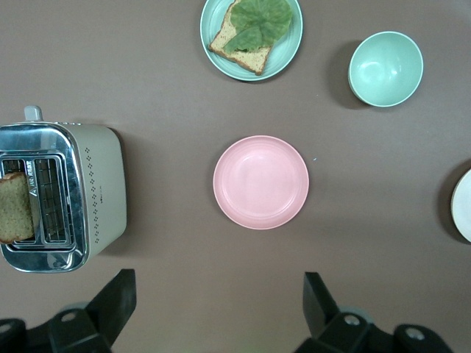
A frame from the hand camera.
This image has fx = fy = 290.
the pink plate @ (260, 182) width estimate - 20.0 centimetres
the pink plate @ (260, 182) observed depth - 61.3 centimetres
